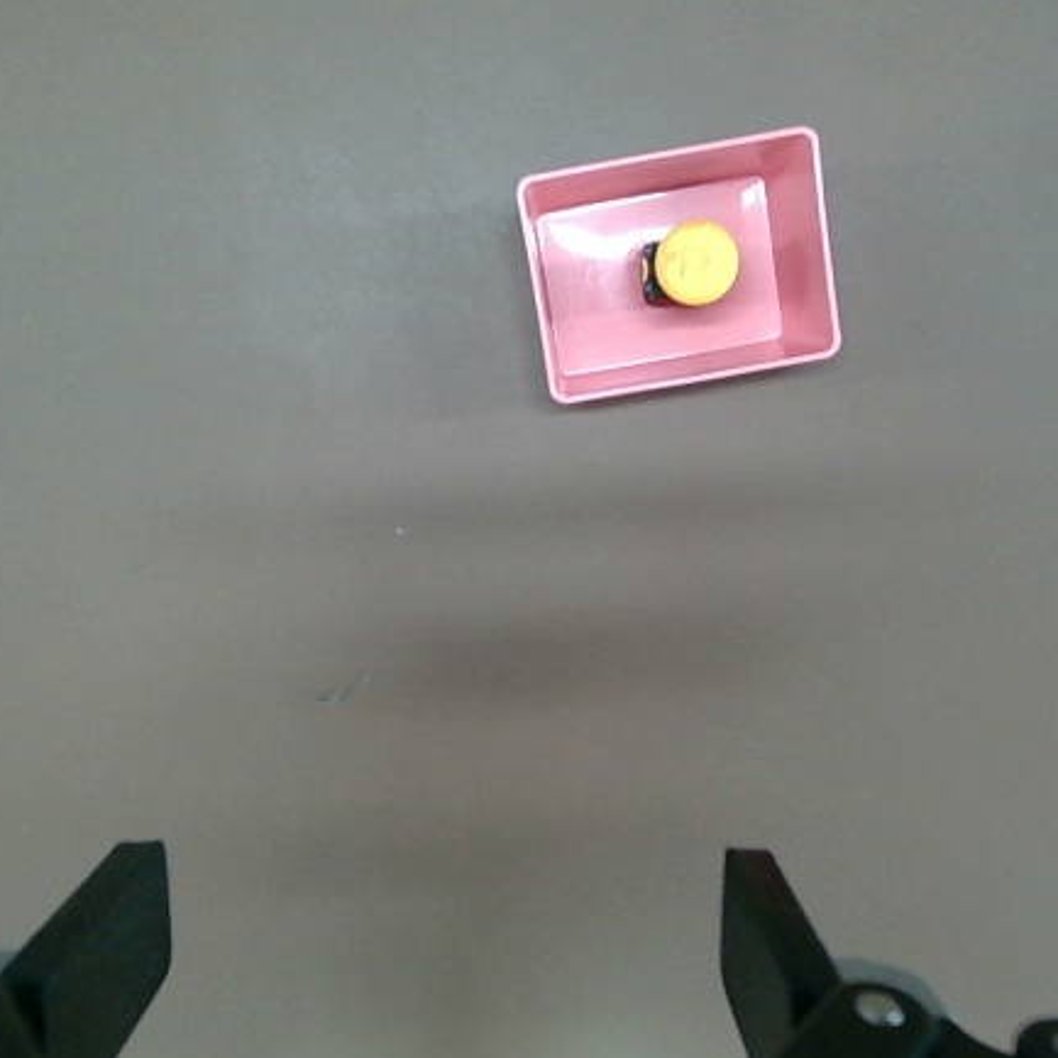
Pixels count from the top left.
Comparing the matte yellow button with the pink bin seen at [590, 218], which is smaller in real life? matte yellow button
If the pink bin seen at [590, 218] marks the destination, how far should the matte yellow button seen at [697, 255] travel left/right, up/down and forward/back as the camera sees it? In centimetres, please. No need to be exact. 4 to the left, 4 up and 7 forward
